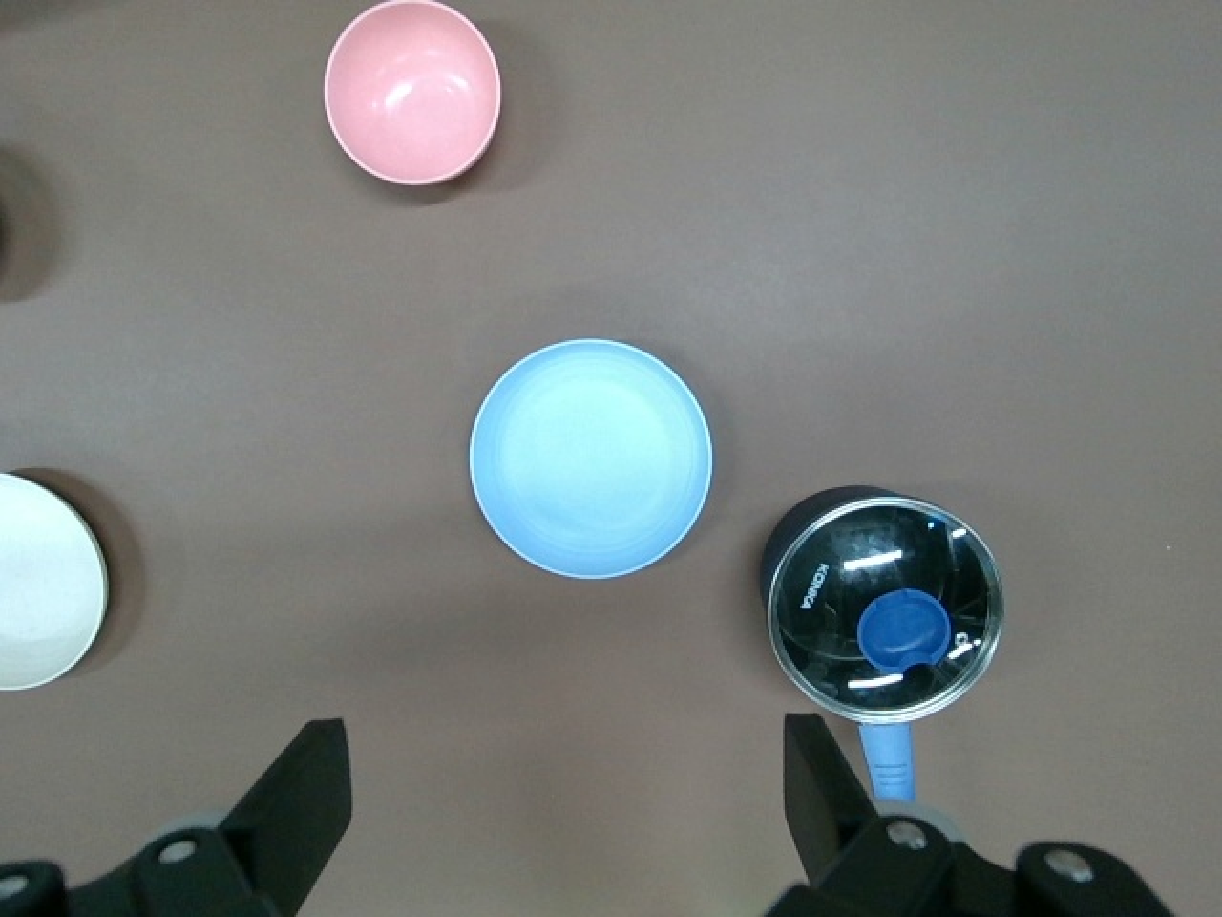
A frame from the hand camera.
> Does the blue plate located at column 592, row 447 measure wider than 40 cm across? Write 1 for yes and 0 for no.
0
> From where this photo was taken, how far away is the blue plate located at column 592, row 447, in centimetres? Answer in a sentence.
The blue plate located at column 592, row 447 lies at roughly 63.3 cm from the camera.
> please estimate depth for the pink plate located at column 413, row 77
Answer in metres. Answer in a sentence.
The pink plate located at column 413, row 77 appears at a camera distance of 0.601 m.
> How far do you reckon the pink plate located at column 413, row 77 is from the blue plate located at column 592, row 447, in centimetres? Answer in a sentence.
The estimated distance from the blue plate located at column 592, row 447 to the pink plate located at column 413, row 77 is 33.8 cm.
